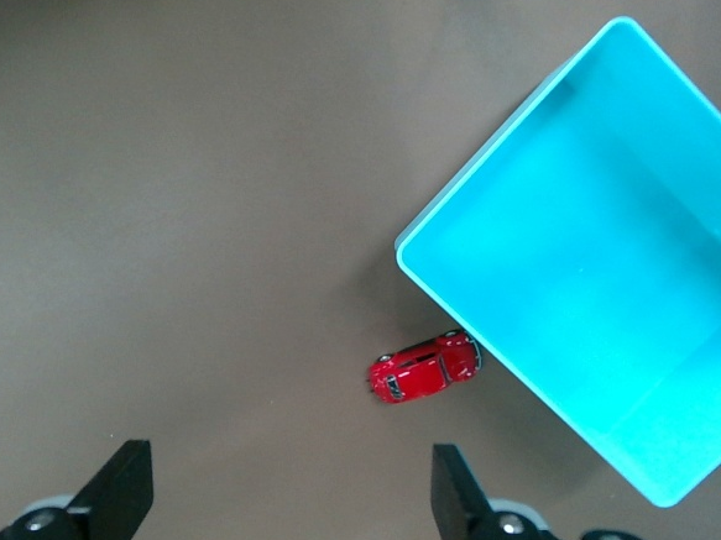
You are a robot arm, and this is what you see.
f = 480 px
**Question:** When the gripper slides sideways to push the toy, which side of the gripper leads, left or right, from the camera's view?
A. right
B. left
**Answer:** A

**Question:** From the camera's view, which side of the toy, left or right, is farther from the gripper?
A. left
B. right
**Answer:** B

